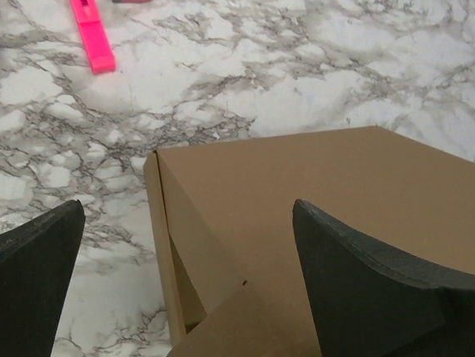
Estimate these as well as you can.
**tcp to the box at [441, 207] along the approach axis, how far
Answer in inches. Answer in JSON.**
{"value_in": 2.3}

**In which direction and by how much should the end effector translate sideways to align with the box in inches? Answer in JSON. Use signs: + is right.**
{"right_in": 7.1}

